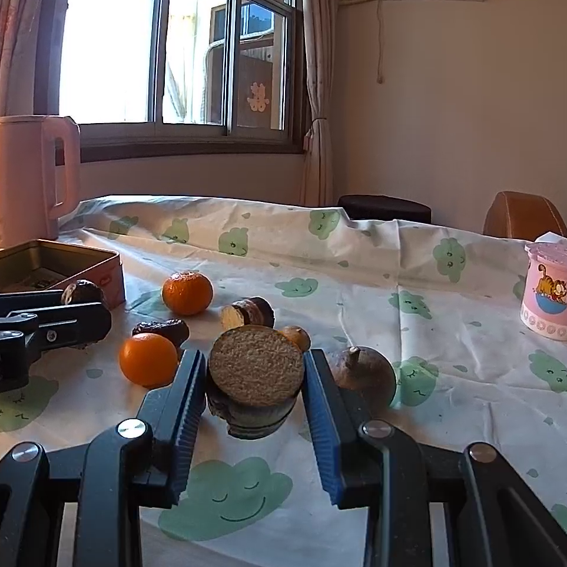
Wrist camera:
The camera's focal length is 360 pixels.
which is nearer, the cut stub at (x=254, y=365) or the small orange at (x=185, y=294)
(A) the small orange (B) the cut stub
B
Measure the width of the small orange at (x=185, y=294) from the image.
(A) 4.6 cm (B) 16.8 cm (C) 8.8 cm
A
